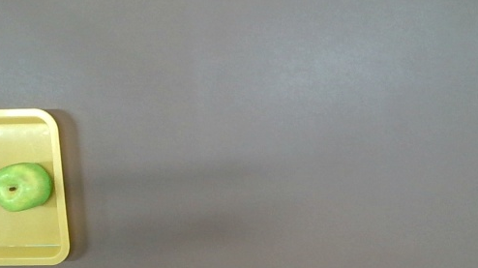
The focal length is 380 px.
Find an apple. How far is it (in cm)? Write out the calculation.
Pixel: (21, 187)
Opposite edges: (14, 163), (27, 208)
Size in pixels = √((27 - 14)² + (208 - 163)²) = 47 px
Actual size ≈ 7.3 cm
Distance = focal length · actual size / size in pixels = 380 · 7.3 / 47 = 59.0 cm
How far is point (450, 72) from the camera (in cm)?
58.6
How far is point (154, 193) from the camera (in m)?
0.636
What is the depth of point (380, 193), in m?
0.620
